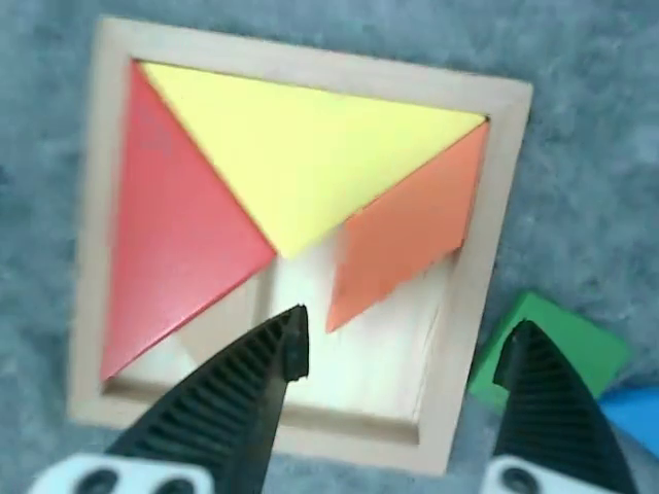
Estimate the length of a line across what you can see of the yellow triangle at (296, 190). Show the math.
Physical span ≈ 4.8 cm
Opposite edges: (286, 256), (312, 89)
Span in pixels = √((312 − 286)² + (256 − 89)²) = 169 px
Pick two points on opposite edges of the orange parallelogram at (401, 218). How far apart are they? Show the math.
Physical span ≈ 2.5 cm
Opposite edges: (383, 192), (432, 263)
Span in pixels = √((432 − 383)² + (263 − 192)²) = 86 px
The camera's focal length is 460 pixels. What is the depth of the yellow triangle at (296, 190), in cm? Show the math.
Distance from the camera = focal length × physical span / span in pixels = 460 × 4.8 / 169 = 13.1 cm
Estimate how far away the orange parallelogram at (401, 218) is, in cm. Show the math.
Distance from the camera = focal length × physical span / span in pixels = 460 × 2.5 / 86 = 13.4 cm
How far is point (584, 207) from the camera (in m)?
0.14
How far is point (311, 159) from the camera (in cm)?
13.2
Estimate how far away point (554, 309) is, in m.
0.14
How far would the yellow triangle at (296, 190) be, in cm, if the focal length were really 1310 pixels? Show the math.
Distance from the camera = focal length × physical span / span in pixels = 1310 × 4.8 / 169 = 37.2 cm
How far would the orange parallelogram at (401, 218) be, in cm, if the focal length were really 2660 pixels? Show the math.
Distance from the camera = focal length × physical span / span in pixels = 2660 × 2.5 / 86 = 77.3 cm
